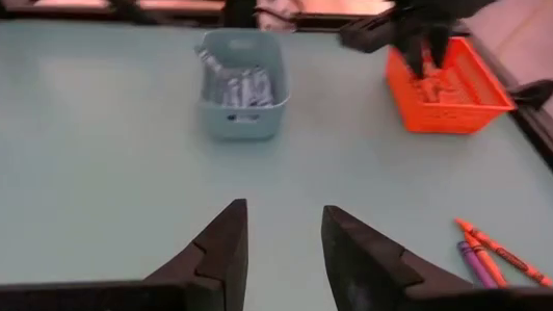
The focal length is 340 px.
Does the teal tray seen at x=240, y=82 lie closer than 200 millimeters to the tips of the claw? No.
